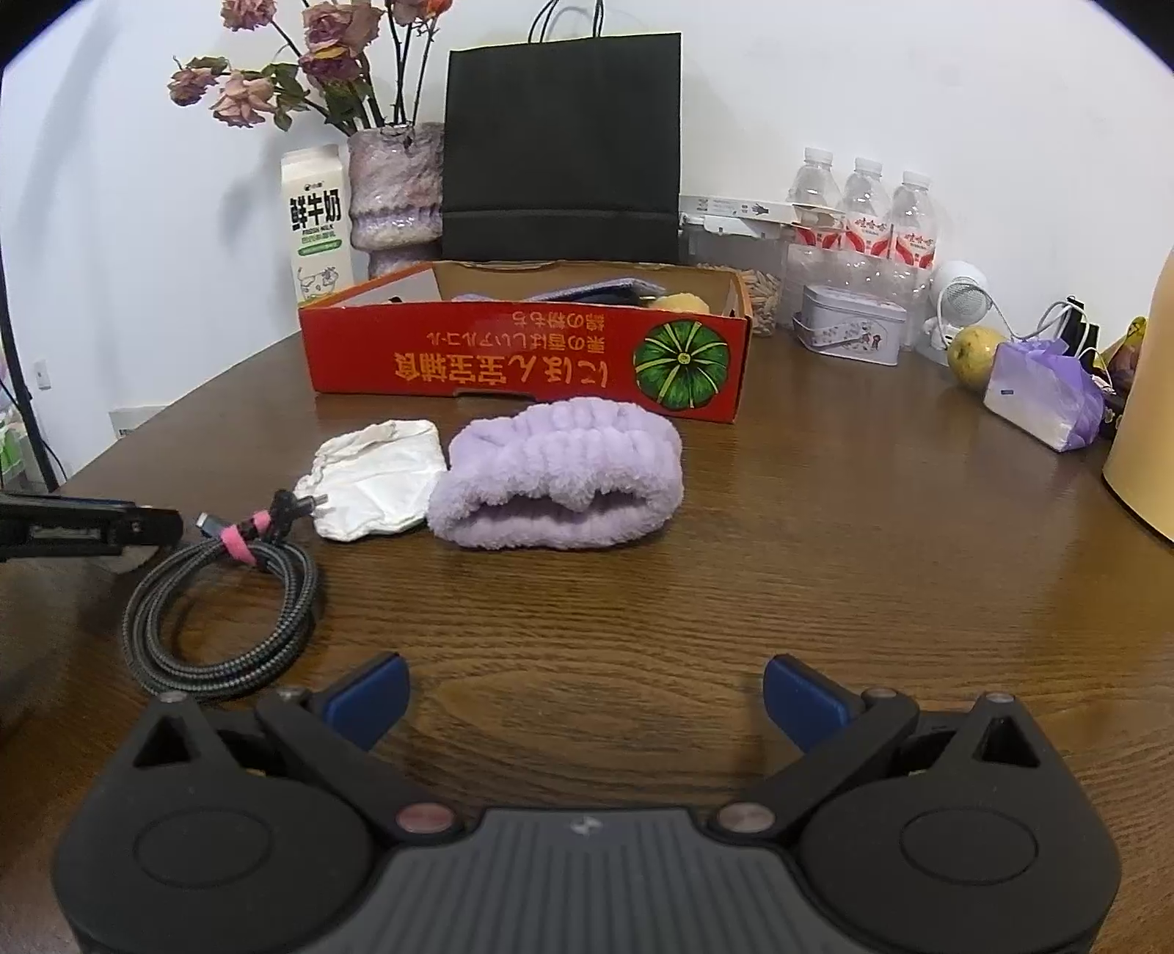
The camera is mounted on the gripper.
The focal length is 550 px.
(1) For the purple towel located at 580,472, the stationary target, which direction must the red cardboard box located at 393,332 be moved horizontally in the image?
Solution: Right
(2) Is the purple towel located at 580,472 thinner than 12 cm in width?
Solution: Yes
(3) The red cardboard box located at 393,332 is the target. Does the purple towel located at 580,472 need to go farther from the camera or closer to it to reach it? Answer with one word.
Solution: Farther
